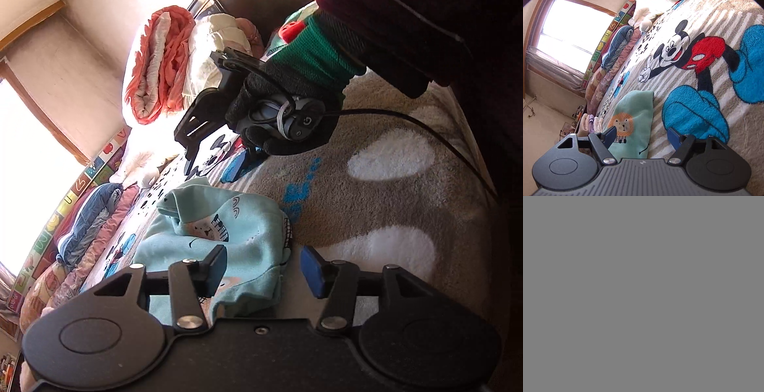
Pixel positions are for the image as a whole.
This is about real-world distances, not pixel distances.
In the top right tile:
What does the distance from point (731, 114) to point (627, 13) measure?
1.65 meters

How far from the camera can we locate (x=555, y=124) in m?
1.82

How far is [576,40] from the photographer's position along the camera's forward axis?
134.5 cm

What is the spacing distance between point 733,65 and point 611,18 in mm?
1699

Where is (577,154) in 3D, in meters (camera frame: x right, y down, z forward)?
(-0.040, 0.032, 0.055)

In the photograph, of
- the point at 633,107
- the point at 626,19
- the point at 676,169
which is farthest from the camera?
the point at 626,19

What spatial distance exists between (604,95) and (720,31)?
53.16 inches

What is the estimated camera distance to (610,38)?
130.7cm

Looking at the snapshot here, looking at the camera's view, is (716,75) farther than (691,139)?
Yes

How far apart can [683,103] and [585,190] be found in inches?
5.90

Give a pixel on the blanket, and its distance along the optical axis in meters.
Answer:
[696,84], 0.144 meters

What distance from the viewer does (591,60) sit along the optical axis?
1.51m

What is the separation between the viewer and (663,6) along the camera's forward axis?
19.72 inches

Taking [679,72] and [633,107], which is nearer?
[679,72]

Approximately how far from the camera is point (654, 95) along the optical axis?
0.24 meters

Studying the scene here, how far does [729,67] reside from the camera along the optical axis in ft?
0.33

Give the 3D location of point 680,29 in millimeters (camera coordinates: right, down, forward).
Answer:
(106, -196, 249)

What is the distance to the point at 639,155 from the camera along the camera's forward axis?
17.0cm
